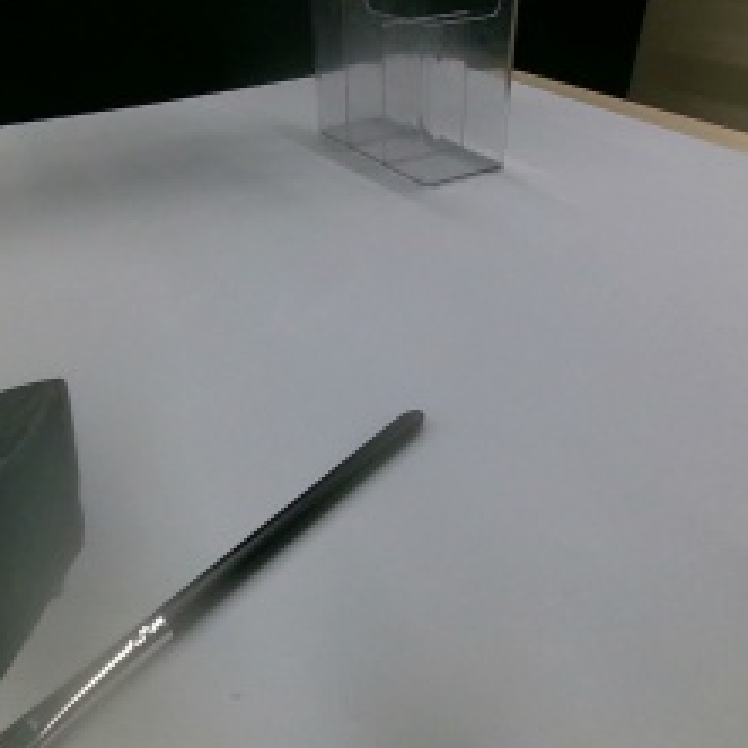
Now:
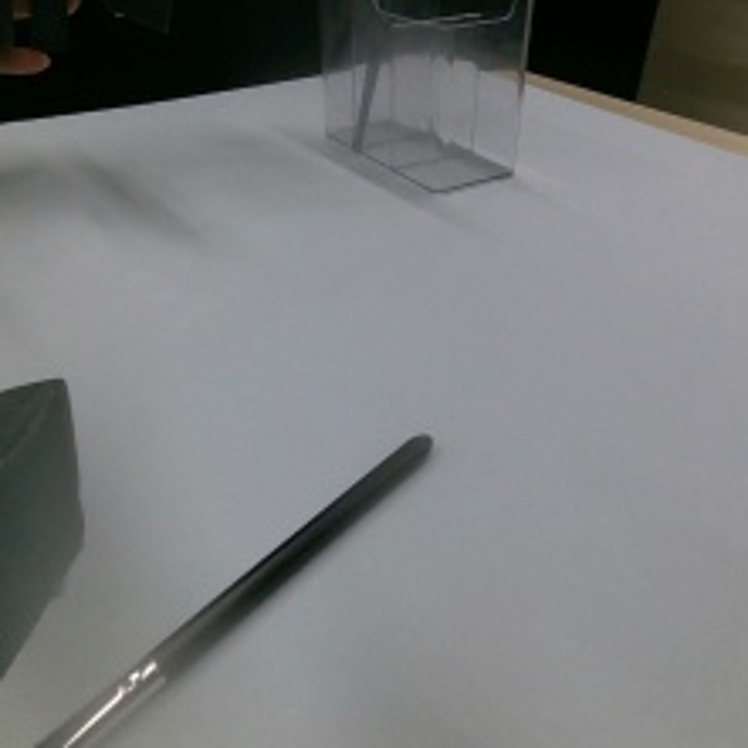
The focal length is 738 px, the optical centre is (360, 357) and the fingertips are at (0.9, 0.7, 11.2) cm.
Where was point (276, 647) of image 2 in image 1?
[274, 606]
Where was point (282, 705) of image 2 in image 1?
[281, 658]
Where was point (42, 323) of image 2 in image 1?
[40, 321]
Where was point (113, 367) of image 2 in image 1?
[110, 362]
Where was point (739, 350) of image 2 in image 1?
[729, 336]
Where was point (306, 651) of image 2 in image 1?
[302, 610]
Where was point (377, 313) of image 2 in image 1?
[370, 300]
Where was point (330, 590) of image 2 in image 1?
[324, 555]
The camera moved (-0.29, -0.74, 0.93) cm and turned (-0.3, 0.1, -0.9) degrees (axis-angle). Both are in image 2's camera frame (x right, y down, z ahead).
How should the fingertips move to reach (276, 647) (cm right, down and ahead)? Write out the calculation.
Same point in image 1: (274, 606)
Lens distortion: small
Without the rotation = (274, 606) rotated by (0.3, -0.1, 0.9) degrees = (269, 600)
Parallax in y = 600 - 647 = -47 px
Pixels from centre = 600 - 357 = 243 px
Depth = (focal length * move down - pixels from centre * move ahead) / parallax = (738 * (-0.74) - 243 * 0.93) / (-47) = (-546.12 - 225.99) / (-47) = -772.11 / (-47) = 16.4 cm
Right of the camera = (x - centre x) * depth / focal length = (276 - 360) * 16.4 / 738 = -1.9 cm
Down from the camera = (y - centre y) * depth / focal length = (647 - 357) * 16.4 / 738 = 6.4 cm
From the fingertips = (right, down, depth) - fingertips = (-1.9, 6.4, 16.4) - (0.9, 0.7, 11.2) = (-2.8, 5.7, 5.2) cm
Between the fingers? no
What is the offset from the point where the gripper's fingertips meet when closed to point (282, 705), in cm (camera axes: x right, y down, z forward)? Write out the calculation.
Same point in image 1: (281, 658)
Lens distortion: small
Without the rotation = (281, 658) rotated by (0.3, -0.1, 0.9) degrees = (275, 652)
Parallax in y = 652 - 705 = -53 px
Pixels from centre = 652 - 357 = 295 px
Depth = (focal length * move down - pixels from centre * move ahead) / parallax = (738 * (-0.74) - 295 * 0.93) / (-53) = (-546.12 - 274.35) / (-53) = -820.47 / (-53) = 15.5 cm
Right of the camera = (x - centre x) * depth / focal length = (282 - 360) * 15.5 / 738 = -1.6 cm
Down from the camera = (y - centre y) * depth / focal length = (705 - 357) * 15.5 / 738 = 7.3 cm
From the fingertips = (right, down, depth) - fingertips = (-1.6, 7.3, 15.5) - (0.9, 0.7, 11.2) = (-2.5, 6.6, 4.3) cm
Between the fingers? no
